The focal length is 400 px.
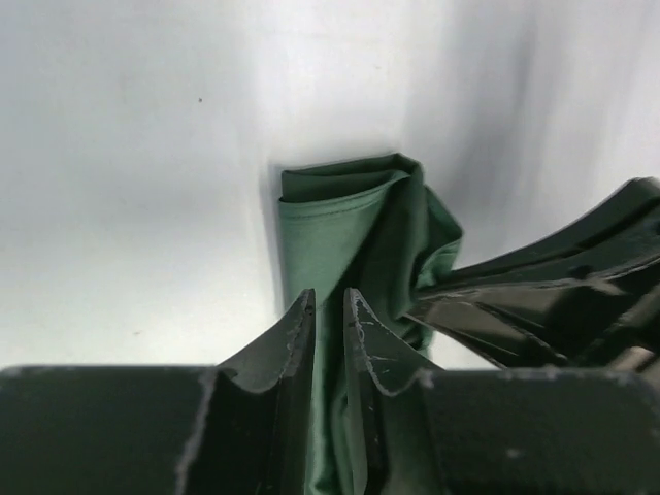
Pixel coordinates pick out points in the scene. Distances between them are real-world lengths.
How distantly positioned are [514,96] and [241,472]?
0.839 feet

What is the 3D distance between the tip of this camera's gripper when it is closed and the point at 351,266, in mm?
46

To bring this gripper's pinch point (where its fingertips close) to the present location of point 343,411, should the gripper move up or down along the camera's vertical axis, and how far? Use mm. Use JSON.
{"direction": "down", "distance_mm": 70}

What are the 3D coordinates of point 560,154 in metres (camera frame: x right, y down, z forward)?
(0.163, -0.067, 0.274)

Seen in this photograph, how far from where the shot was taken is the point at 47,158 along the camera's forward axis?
139 mm

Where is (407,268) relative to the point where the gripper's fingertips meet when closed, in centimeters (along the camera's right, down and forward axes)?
(3.8, -1.0, 2.9)

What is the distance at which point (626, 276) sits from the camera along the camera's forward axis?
15.4 centimetres

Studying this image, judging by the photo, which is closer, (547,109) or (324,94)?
(324,94)

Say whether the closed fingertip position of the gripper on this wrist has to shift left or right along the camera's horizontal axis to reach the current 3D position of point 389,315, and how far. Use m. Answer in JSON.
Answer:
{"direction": "right", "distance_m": 0.031}

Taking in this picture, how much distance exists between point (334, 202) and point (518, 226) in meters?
0.170

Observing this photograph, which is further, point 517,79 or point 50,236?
point 517,79

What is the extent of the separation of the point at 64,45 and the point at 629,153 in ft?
1.236

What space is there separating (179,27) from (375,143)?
0.331 ft

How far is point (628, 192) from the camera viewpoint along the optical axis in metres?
0.177

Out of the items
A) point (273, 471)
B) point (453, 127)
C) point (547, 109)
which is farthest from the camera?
point (547, 109)

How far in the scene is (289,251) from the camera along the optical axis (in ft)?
0.601

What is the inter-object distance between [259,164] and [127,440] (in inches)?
6.15

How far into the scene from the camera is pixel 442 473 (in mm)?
30

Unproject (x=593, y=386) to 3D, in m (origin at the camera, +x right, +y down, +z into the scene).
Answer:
(0.022, 0.011, 0.032)

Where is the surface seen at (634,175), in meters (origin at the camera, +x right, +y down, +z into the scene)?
(0.258, -0.063, 0.327)

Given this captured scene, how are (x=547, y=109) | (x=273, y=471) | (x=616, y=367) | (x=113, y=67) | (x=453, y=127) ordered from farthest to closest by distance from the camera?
1. (x=547, y=109)
2. (x=453, y=127)
3. (x=616, y=367)
4. (x=113, y=67)
5. (x=273, y=471)

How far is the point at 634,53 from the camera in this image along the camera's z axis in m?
0.275

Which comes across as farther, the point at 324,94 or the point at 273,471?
the point at 324,94

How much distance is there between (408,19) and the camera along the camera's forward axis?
18.7cm

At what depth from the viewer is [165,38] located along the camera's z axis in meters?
0.144

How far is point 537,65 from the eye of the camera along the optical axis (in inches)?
9.34

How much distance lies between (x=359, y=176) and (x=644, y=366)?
14.1 centimetres
